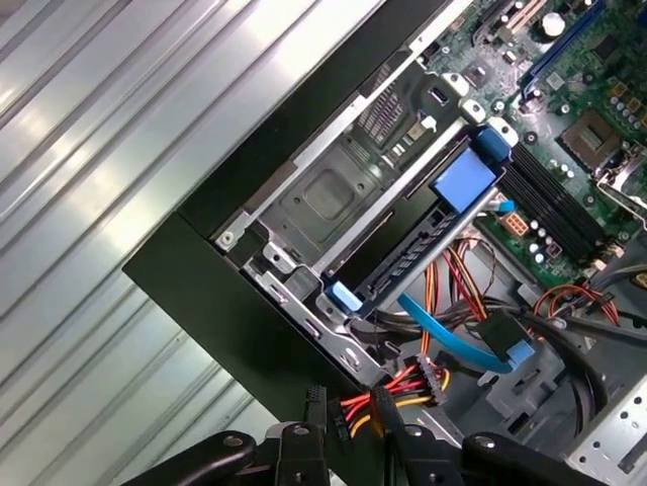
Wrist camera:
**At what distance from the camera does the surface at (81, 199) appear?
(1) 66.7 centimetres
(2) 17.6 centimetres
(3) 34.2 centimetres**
(3)

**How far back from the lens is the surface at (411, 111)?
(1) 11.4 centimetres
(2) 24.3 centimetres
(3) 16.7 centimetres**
(2)

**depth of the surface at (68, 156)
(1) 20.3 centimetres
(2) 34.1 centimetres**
(2)

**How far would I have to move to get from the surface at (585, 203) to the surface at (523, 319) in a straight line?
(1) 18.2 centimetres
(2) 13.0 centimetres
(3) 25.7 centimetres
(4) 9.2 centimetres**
(2)

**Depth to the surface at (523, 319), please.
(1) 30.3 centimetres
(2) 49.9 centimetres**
(1)

